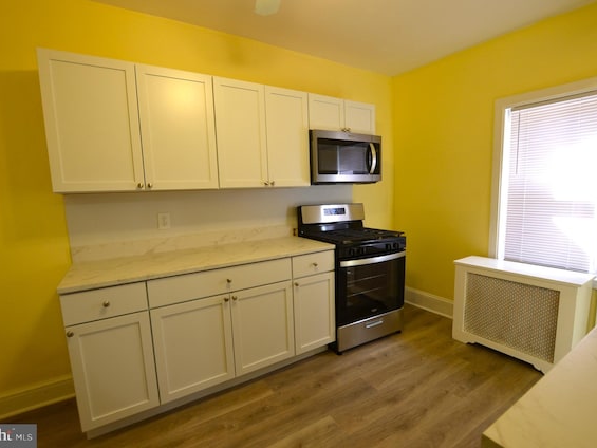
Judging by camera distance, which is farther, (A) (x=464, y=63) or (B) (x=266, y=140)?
(A) (x=464, y=63)

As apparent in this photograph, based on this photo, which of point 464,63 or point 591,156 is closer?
point 591,156

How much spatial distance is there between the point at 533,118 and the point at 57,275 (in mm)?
3689

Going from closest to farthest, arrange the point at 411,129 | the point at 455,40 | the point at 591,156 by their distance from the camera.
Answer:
the point at 591,156, the point at 455,40, the point at 411,129

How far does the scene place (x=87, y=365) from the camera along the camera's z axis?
1587 mm

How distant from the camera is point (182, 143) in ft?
6.49

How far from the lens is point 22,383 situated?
1.93 meters

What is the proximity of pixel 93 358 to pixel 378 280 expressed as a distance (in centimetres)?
205

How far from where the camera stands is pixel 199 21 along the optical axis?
2186 millimetres

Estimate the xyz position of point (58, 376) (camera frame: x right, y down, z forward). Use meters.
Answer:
(-1.61, 1.03, 2.01)

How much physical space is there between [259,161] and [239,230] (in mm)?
634

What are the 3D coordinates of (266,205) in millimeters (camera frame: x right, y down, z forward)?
(-282, -164, 2646)

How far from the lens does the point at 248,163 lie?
7.30ft

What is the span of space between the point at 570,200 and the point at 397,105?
1.90m

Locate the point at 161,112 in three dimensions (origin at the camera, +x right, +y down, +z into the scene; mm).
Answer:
(-876, -711, 1900)

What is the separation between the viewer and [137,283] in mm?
1662

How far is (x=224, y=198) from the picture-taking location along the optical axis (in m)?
2.46

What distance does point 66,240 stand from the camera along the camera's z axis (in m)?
1.97

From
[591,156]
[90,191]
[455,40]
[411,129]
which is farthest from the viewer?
[411,129]

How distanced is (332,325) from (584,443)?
197cm

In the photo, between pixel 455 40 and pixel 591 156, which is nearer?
pixel 591 156

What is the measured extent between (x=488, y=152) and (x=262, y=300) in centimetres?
235

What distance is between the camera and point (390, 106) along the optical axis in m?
3.43
